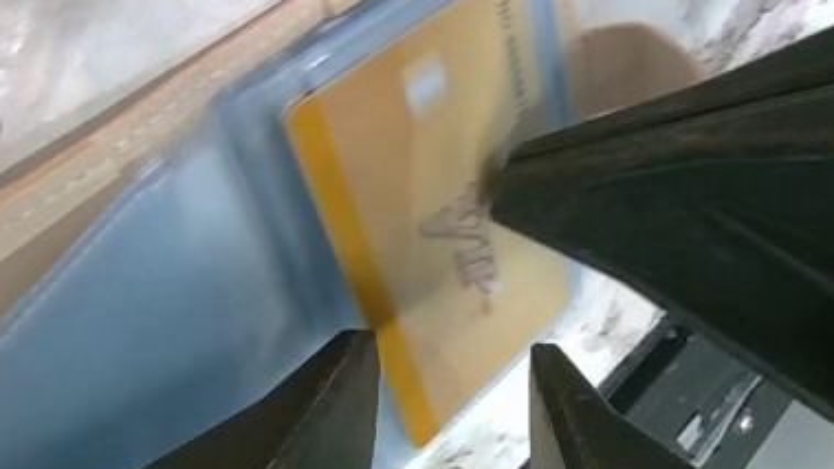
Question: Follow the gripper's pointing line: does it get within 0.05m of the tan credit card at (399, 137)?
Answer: Yep.

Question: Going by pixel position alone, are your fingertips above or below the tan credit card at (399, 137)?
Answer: In the image, the fingertips are below the tan credit card at (399, 137).

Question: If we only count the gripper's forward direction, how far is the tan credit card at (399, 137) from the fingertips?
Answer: About 0.031m, forward only.

